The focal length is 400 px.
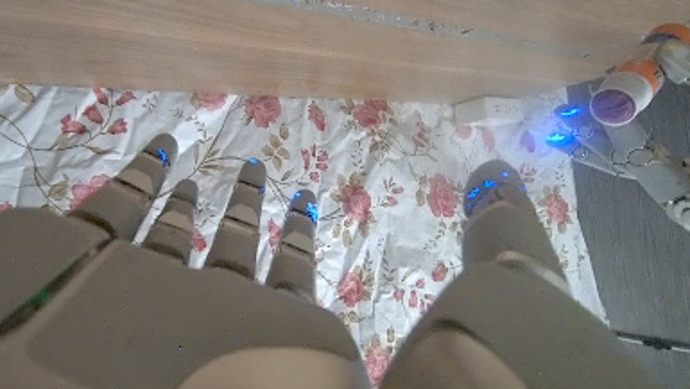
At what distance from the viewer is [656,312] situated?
1.80 m

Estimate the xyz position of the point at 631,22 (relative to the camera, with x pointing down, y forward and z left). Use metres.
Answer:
(-0.191, 0.539, -0.334)

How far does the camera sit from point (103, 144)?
450mm

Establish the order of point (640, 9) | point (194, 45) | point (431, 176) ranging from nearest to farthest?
point (194, 45)
point (640, 9)
point (431, 176)

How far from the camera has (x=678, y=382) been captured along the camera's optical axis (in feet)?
5.99

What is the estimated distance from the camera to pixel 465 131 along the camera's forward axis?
90.9 cm

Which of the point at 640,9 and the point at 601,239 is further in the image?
the point at 601,239

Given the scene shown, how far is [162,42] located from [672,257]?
1951mm

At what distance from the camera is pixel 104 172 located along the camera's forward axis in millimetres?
449

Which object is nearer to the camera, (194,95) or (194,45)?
(194,45)

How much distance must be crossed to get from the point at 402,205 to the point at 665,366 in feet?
5.55

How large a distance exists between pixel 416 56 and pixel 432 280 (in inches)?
14.46

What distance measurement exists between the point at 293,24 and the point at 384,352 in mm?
489

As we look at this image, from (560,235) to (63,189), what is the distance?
98.8cm

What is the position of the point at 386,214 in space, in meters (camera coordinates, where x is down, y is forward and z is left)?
(0.030, 0.703, -0.063)

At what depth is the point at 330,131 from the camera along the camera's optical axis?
666mm

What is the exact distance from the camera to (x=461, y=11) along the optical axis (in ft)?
1.36

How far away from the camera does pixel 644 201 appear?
1.74 metres

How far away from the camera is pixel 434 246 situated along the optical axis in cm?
75.1

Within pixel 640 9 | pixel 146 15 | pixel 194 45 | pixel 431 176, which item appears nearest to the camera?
pixel 146 15

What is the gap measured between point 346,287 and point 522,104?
56.2 cm

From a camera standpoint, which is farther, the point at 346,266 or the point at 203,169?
the point at 346,266

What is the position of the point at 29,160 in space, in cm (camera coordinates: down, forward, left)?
(-3.5, 40.2, 35.9)
